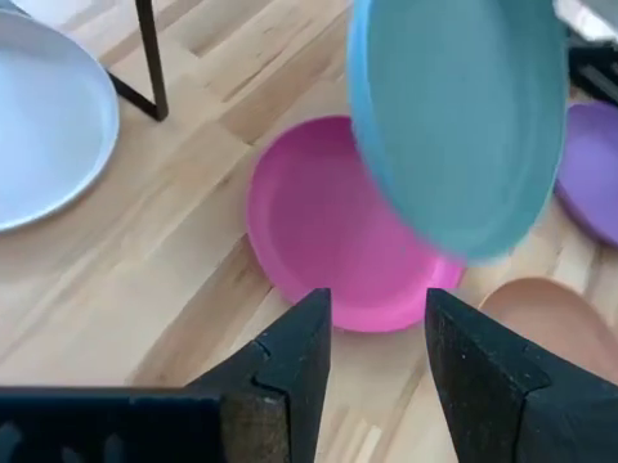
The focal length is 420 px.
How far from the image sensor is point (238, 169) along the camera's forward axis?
1.205 feet

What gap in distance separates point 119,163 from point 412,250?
257mm

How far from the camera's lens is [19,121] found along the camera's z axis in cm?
33.5

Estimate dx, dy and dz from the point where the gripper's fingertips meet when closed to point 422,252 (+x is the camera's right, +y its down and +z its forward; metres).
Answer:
(0.085, -0.001, 0.269)

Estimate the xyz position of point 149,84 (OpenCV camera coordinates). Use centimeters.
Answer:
(-13.7, -12.8, 37.6)

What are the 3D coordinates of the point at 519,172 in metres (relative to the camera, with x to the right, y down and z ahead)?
(0.136, -0.038, 0.258)

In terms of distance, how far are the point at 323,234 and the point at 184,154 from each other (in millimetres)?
134

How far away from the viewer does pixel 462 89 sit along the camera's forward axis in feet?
0.785

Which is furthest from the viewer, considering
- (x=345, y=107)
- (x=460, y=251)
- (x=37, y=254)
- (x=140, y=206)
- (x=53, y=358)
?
(x=345, y=107)

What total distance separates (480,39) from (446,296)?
0.212m

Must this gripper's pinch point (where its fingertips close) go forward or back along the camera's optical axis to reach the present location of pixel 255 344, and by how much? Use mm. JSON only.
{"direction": "back", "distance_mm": 34}

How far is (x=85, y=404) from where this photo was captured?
3.6cm

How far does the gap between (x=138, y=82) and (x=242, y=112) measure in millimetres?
90

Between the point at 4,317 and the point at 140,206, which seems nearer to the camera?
the point at 4,317

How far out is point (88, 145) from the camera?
1.118ft

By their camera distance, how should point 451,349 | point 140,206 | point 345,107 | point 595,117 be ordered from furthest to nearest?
point 595,117 > point 345,107 > point 140,206 > point 451,349

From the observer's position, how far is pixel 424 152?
0.734 ft

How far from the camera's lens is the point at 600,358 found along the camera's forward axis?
38.5cm

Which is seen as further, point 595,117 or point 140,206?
point 595,117

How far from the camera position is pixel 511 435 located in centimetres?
6.1

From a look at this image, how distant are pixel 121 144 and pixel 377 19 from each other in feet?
0.779

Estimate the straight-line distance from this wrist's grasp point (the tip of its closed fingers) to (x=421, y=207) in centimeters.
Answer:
12.5

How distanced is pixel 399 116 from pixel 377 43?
1.47 inches

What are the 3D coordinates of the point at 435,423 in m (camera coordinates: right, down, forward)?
(0.102, 0.155, 0.326)

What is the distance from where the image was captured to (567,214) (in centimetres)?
45.2

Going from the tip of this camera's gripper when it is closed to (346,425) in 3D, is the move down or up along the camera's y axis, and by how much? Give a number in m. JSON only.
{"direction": "down", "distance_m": 0.126}
